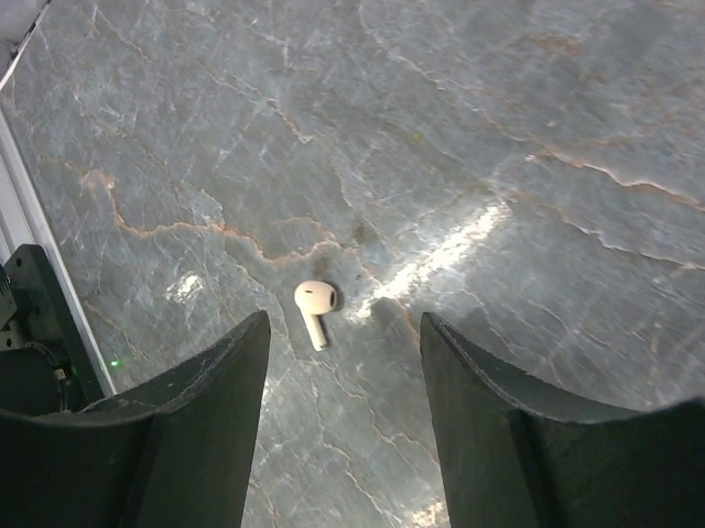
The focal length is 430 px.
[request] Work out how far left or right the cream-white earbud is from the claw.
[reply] left by 1.4 centimetres
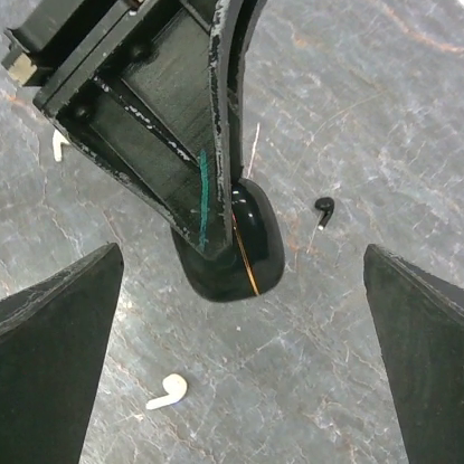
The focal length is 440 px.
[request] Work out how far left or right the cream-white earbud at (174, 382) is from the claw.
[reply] left by 5.2 centimetres
